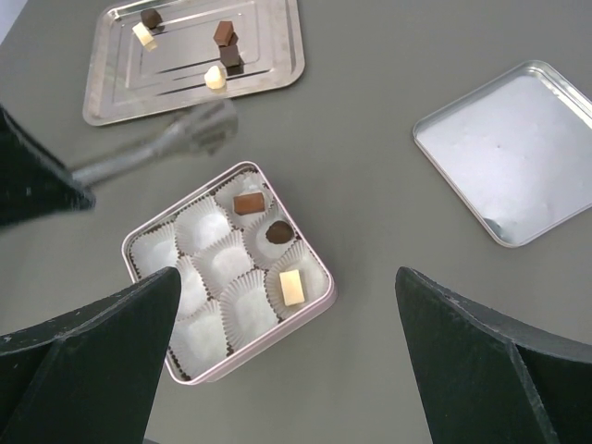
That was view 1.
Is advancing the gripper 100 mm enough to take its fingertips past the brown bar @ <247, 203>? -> no
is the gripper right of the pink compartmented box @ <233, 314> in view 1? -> yes
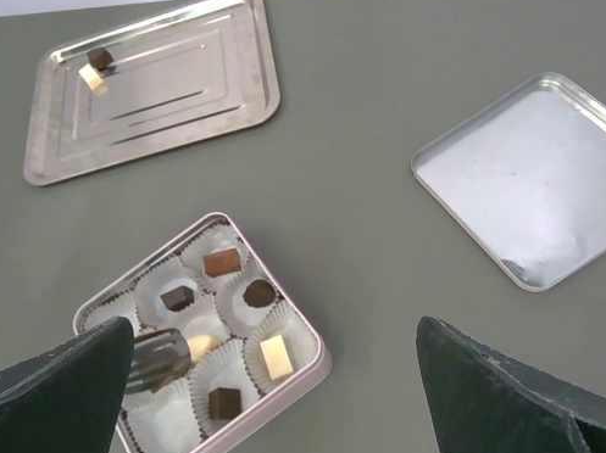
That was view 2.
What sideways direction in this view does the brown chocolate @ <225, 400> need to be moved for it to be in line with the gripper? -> right
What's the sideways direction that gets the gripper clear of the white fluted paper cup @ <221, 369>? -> right
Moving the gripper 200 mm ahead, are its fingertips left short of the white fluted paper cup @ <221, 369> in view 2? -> no
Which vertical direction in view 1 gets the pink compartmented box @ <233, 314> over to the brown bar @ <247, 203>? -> up
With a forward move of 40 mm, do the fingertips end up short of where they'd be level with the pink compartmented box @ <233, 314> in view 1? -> yes
